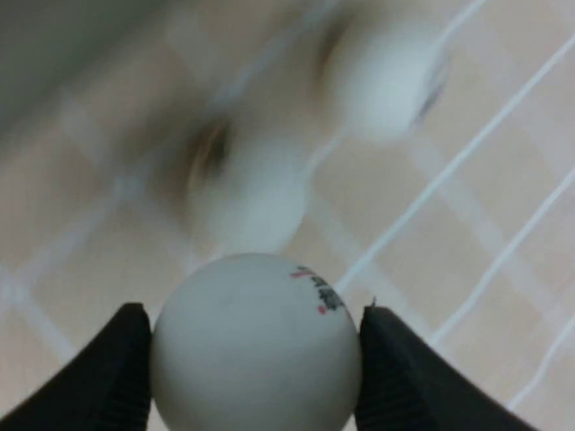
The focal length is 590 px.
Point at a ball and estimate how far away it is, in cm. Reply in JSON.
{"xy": [255, 363], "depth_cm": 9.4}
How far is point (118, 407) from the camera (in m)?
0.090
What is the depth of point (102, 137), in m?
0.203
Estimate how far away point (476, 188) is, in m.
0.251
